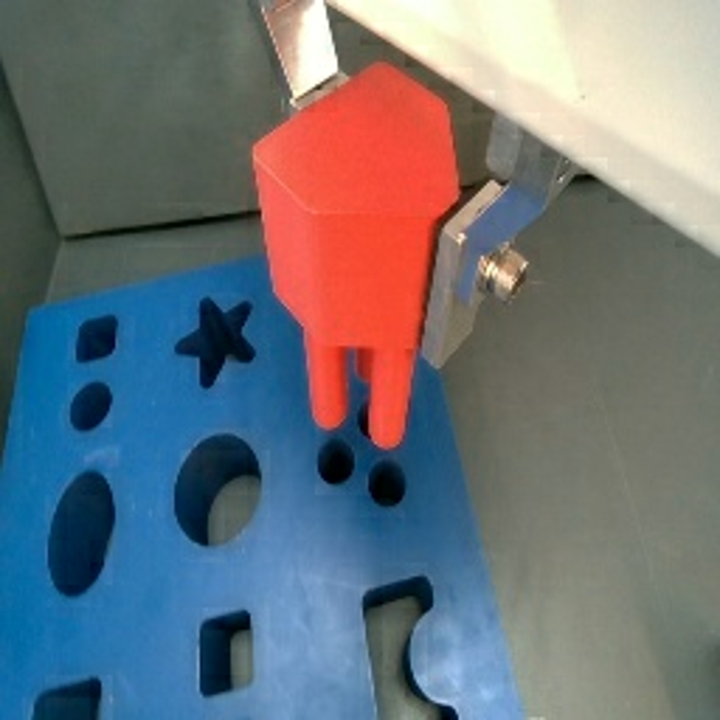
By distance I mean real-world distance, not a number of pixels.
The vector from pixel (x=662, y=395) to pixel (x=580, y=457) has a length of 2.6 inches.
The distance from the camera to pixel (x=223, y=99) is 12.7 inches.
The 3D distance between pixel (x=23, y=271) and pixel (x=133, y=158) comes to 3.9 inches.
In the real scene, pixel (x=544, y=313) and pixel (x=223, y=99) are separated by 10.2 inches, point to point.
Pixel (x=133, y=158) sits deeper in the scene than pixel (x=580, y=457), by 2.6 inches.
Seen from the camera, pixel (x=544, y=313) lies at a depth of 12.0 inches.
